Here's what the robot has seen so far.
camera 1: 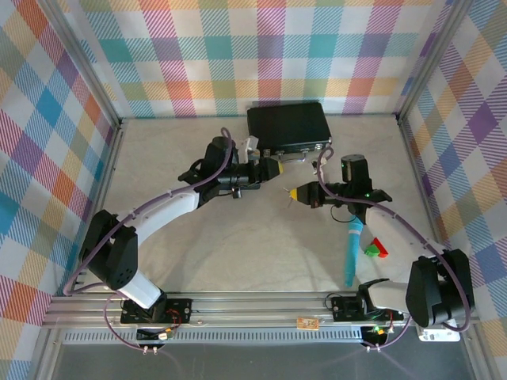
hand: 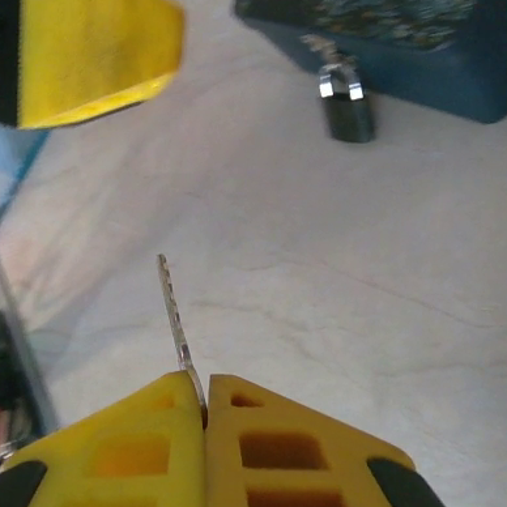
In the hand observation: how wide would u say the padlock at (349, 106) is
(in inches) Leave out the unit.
1.1
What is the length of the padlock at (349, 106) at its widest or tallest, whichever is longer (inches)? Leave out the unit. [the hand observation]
2.0
